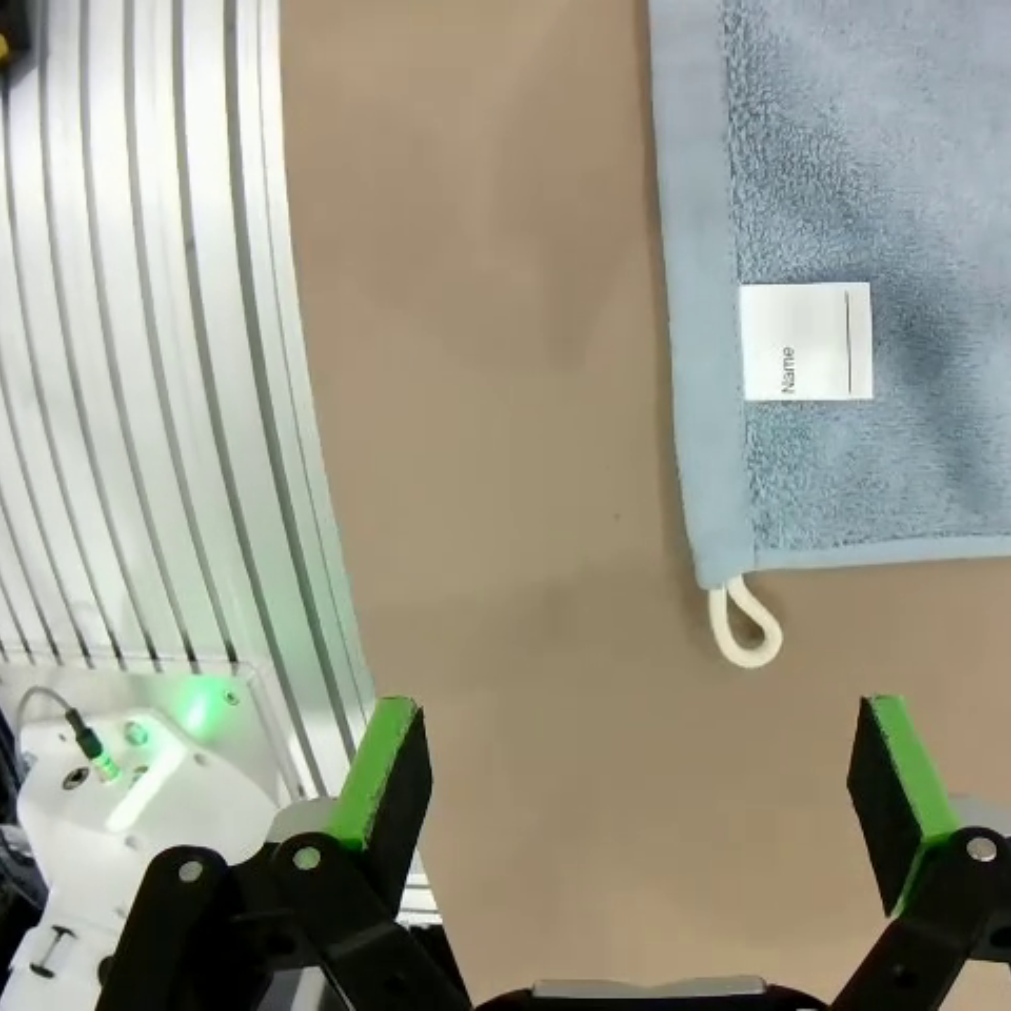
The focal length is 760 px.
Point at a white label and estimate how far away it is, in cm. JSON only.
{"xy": [805, 340], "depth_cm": 19.5}
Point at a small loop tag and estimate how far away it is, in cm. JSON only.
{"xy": [742, 628], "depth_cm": 23.3}
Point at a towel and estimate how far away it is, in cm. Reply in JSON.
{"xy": [993, 251], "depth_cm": 18.4}
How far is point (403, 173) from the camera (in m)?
0.177
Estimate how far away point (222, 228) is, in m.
0.307
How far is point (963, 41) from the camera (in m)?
0.161
